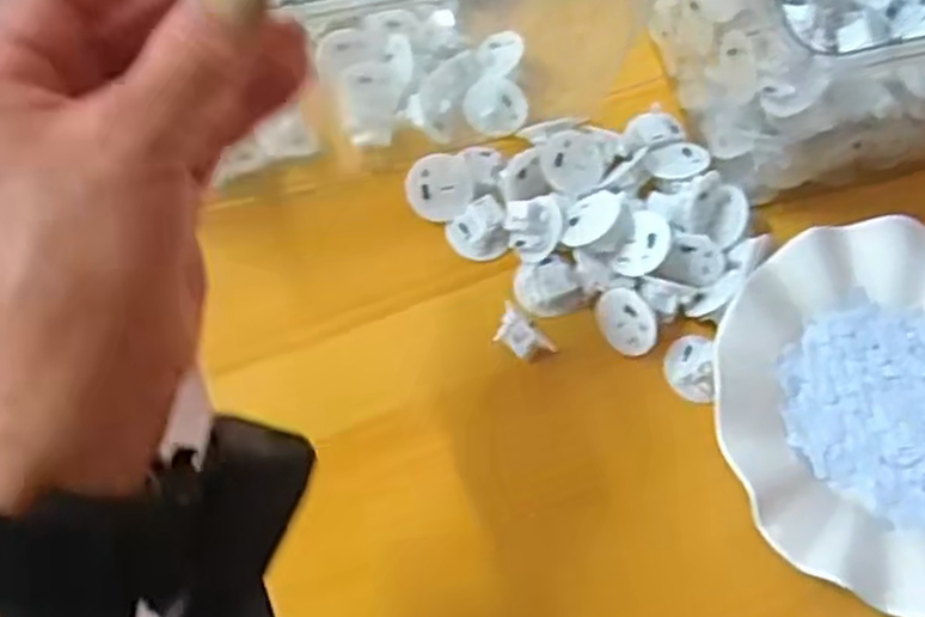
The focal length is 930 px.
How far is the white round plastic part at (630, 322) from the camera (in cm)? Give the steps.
Edges: (627, 287), (627, 357)
True size ≈ 3.3 cm
Apparent size = 357 − 287 = 70 px
Depth = focal length × true size ÷ apparent size = 930 × 3.3 ÷ 70 = 43.8 cm
